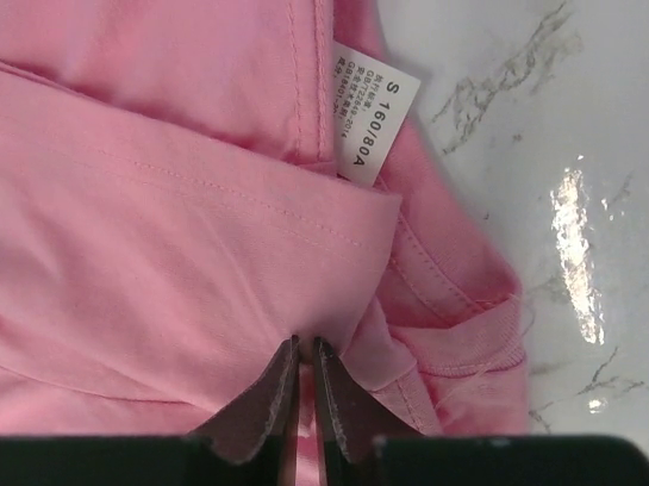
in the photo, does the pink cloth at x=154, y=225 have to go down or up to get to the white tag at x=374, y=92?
Up.
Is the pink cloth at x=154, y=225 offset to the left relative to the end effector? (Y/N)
Y.
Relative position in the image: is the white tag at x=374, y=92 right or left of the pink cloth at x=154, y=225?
Right.
